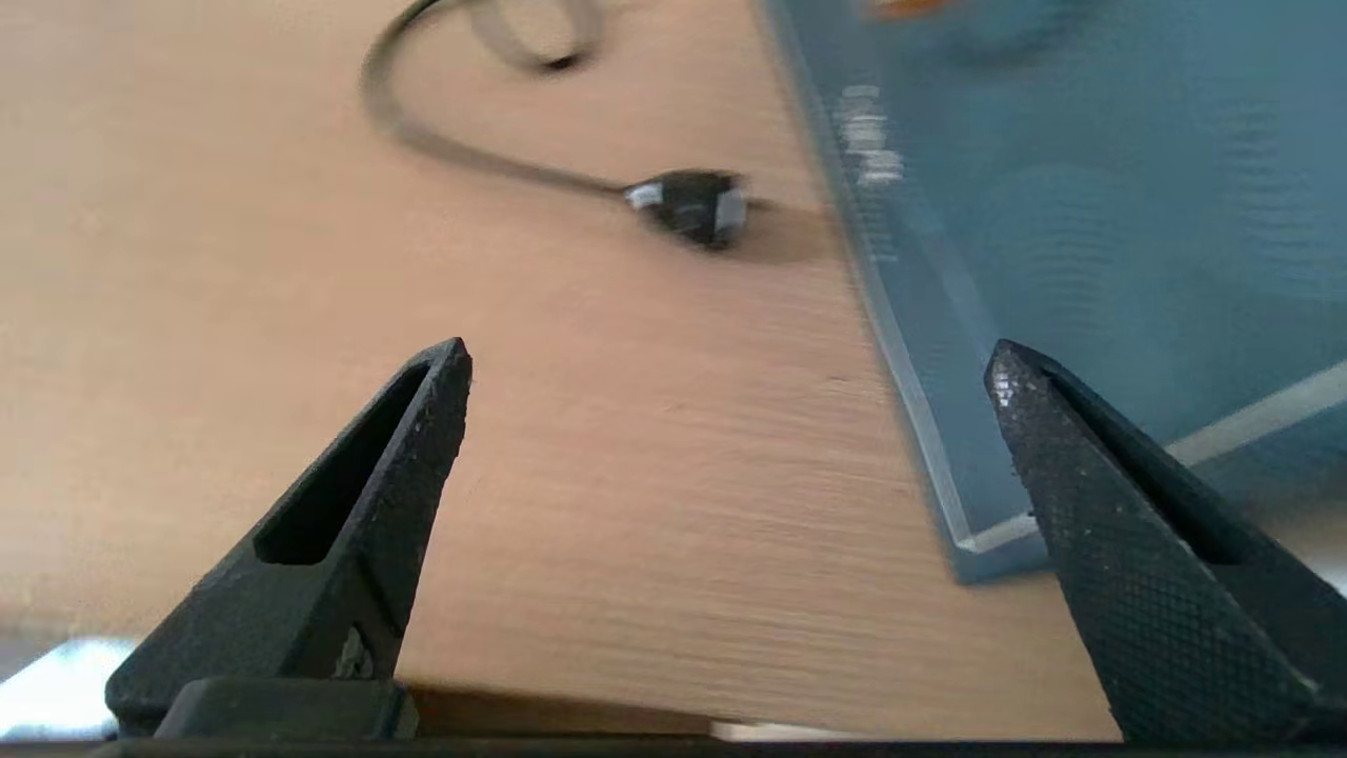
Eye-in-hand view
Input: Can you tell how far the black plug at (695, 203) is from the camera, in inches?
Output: Depth: 10.8 in.
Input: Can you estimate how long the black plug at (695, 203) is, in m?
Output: Maybe 0.050 m.
